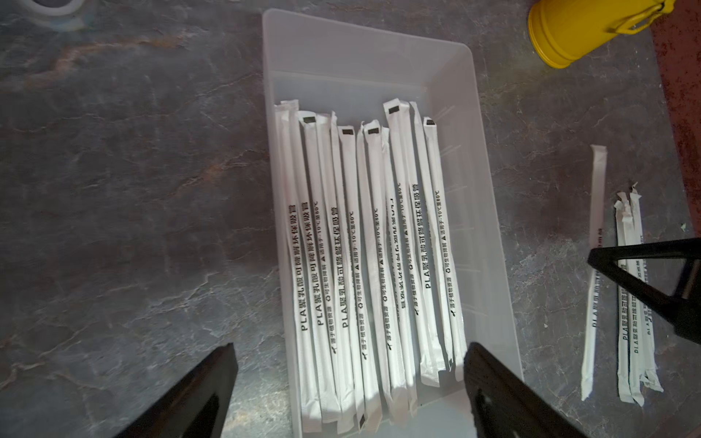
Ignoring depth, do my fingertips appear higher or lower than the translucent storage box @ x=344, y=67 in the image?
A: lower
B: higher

A: lower

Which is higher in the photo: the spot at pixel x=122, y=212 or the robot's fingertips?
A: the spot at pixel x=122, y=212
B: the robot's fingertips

A: the spot at pixel x=122, y=212

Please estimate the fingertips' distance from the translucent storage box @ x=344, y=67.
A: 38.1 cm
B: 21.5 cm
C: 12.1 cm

B: 21.5 cm

